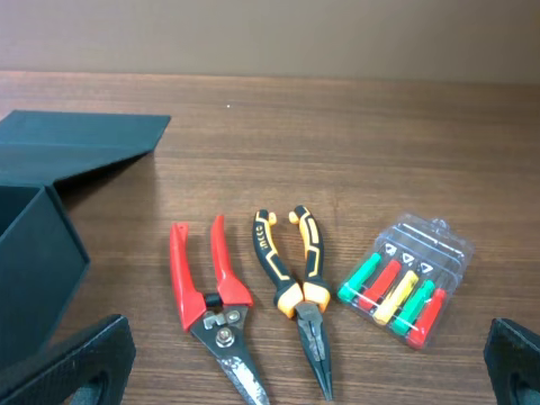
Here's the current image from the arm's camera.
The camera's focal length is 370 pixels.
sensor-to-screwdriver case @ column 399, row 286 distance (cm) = 27.8
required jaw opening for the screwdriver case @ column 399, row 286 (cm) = 7.2
